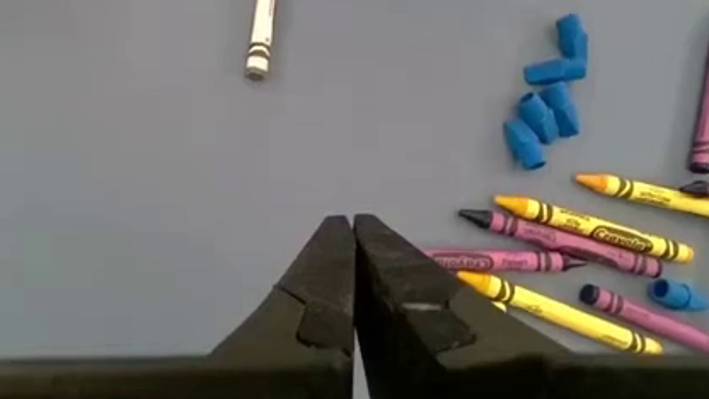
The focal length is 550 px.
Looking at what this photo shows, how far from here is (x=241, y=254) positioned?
0.22 m

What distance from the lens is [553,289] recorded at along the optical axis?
0.25m

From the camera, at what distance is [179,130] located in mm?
216

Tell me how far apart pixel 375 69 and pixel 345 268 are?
0.570ft

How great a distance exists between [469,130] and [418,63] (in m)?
0.04

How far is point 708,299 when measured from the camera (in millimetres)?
264

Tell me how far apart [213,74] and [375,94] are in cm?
7.0

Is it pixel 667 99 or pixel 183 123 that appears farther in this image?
pixel 667 99

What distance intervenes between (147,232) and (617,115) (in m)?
0.22

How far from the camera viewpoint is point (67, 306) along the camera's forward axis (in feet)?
0.65

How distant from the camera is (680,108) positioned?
278 millimetres

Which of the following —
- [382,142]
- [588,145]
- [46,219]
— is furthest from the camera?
[588,145]

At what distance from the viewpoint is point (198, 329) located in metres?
0.21

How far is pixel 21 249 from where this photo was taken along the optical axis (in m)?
0.20

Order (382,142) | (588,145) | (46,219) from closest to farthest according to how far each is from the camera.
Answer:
(46,219) → (382,142) → (588,145)

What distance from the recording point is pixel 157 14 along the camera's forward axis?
22.0 centimetres

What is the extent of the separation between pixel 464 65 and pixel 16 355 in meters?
0.22

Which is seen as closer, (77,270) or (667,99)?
(77,270)

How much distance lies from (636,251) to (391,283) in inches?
8.34

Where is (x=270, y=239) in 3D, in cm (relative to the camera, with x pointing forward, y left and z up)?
(22.0, 3.4, -1.6)

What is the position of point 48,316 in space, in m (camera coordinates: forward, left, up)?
(0.195, 0.112, -0.043)

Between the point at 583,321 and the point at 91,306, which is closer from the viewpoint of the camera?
the point at 91,306

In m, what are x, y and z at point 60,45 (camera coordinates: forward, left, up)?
(0.208, 0.119, 0.062)
